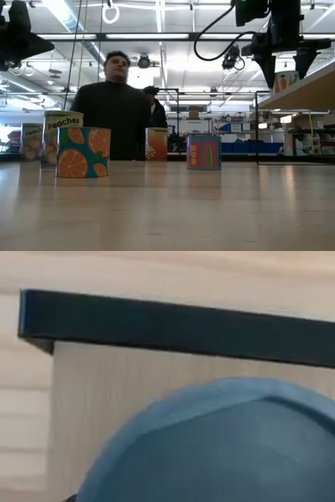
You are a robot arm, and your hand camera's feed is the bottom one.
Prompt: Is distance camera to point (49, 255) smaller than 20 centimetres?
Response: No.

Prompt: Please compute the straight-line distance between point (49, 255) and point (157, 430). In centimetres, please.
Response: Somewhere around 23.3 centimetres.

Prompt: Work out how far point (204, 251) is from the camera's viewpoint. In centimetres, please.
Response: Around 30.0 centimetres.

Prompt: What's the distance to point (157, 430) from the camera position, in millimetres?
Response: That's 88 millimetres.

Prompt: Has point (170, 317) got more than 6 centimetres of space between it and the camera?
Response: Yes.

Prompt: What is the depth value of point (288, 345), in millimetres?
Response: Its depth is about 107 millimetres.

